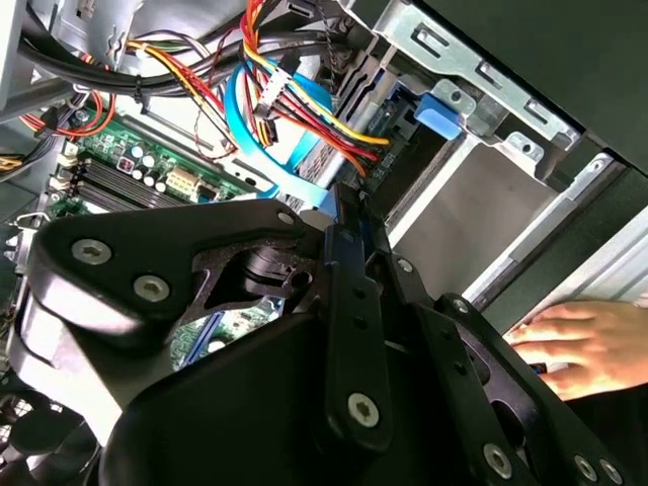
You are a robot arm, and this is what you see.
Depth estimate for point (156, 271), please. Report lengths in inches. 2.9
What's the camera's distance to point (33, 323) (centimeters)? 7.1
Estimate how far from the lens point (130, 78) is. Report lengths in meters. 0.233
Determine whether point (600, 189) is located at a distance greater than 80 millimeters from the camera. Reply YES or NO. YES
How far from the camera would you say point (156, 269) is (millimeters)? 74
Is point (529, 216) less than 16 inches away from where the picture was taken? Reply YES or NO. YES
